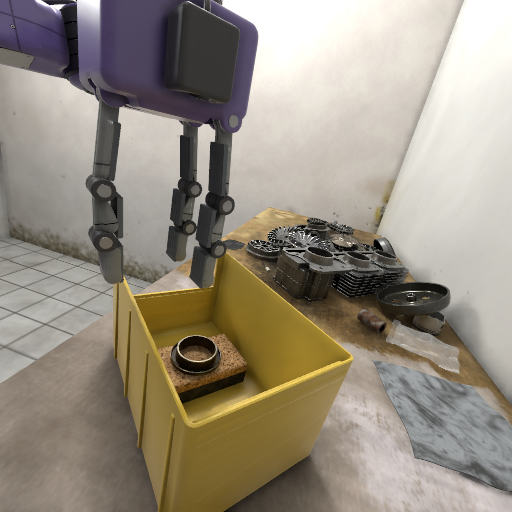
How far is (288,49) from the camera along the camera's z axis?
1.434 metres

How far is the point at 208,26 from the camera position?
0.134m

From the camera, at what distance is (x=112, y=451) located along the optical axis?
0.244 m

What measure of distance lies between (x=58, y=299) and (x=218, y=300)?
171.1cm

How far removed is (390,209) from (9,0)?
1485 mm

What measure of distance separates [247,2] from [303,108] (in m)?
0.587

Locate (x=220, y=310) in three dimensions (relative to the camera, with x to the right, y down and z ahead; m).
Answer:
(-0.053, 0.082, 0.417)

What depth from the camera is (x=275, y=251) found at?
30.19 inches

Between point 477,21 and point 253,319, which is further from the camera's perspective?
point 477,21

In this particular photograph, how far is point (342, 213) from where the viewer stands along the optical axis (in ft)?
5.268

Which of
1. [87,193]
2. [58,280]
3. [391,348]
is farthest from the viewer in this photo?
[87,193]

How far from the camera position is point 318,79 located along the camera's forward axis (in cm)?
144.0

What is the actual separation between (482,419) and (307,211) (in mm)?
1366

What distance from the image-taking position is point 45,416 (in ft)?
0.853

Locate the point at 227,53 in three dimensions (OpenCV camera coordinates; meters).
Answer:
(-0.015, -0.105, 0.144)

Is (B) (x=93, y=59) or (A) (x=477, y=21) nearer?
(B) (x=93, y=59)

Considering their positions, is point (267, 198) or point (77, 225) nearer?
point (267, 198)

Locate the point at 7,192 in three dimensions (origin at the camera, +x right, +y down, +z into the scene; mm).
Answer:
(-1937, -495, 2166)

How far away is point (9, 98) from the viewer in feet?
6.290

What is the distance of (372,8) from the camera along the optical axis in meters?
1.304

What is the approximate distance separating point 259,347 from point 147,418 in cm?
15.0

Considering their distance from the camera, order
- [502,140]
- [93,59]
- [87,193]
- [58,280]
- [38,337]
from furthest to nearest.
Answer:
1. [87,193]
2. [58,280]
3. [38,337]
4. [502,140]
5. [93,59]

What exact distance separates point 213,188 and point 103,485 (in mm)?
250
